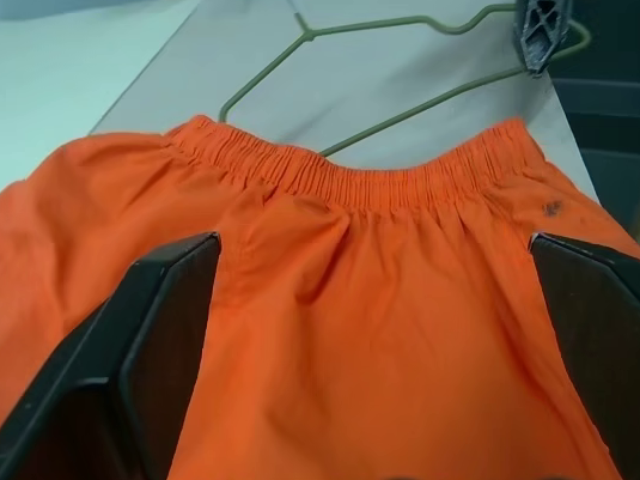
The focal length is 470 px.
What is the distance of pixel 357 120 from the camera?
33.8 cm

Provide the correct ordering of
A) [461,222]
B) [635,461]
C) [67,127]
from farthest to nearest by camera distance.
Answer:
[67,127], [461,222], [635,461]

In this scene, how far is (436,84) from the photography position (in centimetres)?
35.2

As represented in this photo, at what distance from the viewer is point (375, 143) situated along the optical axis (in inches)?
12.34

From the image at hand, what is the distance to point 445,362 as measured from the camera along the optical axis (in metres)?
0.18

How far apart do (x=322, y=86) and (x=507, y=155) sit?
200mm

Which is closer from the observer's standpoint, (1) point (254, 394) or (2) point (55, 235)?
(1) point (254, 394)

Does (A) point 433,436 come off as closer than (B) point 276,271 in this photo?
Yes

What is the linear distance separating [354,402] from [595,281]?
12.0 cm

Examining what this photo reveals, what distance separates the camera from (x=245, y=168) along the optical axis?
0.27m

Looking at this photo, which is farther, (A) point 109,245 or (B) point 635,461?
(A) point 109,245

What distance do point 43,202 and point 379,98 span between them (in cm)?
23.4

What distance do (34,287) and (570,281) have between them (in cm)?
25.2

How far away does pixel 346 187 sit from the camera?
0.846ft

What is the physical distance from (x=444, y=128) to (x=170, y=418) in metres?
0.28

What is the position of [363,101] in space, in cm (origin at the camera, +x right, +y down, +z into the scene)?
(3.2, -10.6, 35.5)

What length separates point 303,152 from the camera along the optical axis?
266mm

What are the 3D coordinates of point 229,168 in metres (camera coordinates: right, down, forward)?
(-0.052, -0.041, 0.271)

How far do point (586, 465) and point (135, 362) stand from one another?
149 mm

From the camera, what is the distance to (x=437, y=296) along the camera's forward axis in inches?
7.81

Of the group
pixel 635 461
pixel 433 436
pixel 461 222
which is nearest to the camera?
pixel 635 461

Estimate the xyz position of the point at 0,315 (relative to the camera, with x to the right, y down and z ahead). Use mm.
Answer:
(-161, 38, 239)

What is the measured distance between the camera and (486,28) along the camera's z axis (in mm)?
398
